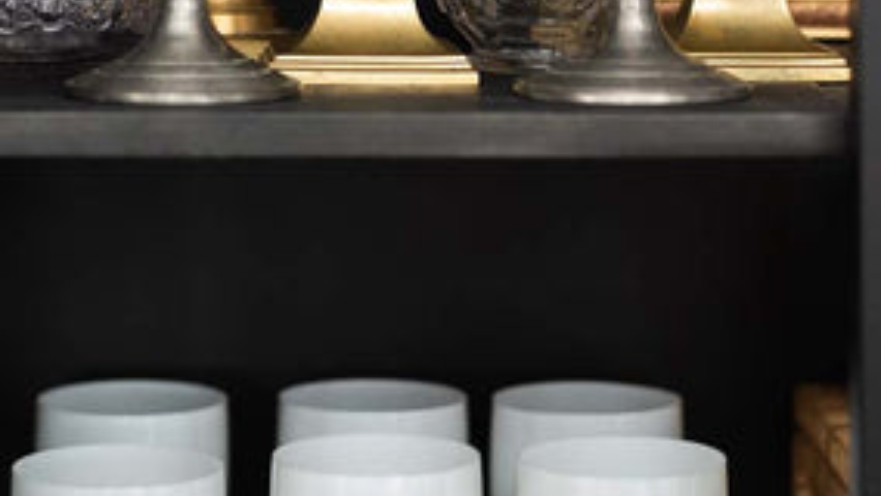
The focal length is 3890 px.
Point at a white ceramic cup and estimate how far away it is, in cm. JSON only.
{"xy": [373, 410], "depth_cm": 158.3}
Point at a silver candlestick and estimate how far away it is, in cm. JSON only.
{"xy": [184, 7], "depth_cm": 146.2}
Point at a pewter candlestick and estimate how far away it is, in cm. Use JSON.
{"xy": [634, 10], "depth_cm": 146.4}
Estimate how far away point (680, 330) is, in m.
1.675
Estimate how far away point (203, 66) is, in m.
1.441
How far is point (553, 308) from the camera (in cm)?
167.3
